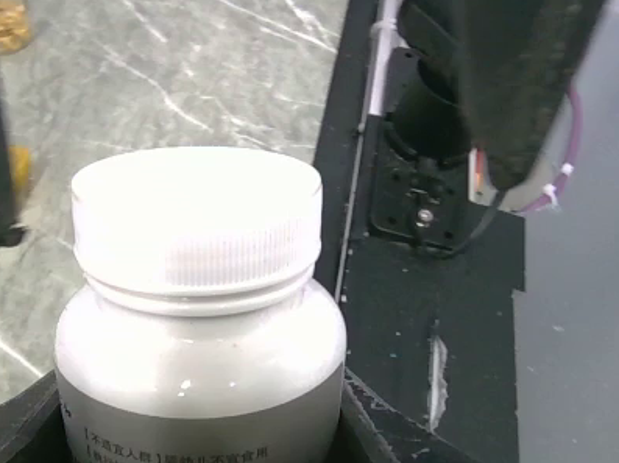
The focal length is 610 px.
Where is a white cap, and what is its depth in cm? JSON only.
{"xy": [203, 220], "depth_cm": 7.9}
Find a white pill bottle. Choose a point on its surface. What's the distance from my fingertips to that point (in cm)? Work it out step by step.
Where the fingertips would meet: at (213, 368), depth ≈ 14.9 cm
White pill bottle: at (200, 337), depth ≈ 8.5 cm
Forward = object depth - fingertip depth = 8.5 - 14.9 = -6.4 cm
Right of the fingertips ≈ 0.1 cm
Down from the fingertips ≈ -1.2 cm
Distance = √(forward² + right² + down²) = √((-6.4)² + 0.1² + (-1.2)²) = 6.5 cm
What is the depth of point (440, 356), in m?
0.376
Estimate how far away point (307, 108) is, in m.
0.477
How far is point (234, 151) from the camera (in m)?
0.104
